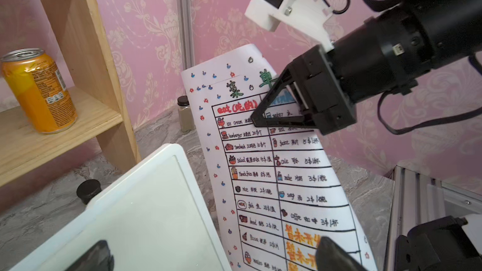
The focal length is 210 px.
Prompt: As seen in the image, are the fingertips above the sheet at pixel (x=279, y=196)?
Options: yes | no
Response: no

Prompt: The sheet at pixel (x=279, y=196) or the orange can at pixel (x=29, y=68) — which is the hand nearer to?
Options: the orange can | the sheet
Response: the sheet

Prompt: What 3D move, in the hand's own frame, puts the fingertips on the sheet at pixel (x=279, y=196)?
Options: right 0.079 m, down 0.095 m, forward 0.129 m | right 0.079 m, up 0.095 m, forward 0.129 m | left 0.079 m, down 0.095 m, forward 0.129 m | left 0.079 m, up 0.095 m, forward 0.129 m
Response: right 0.079 m, down 0.095 m, forward 0.129 m

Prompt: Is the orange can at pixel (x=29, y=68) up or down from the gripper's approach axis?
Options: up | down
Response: up

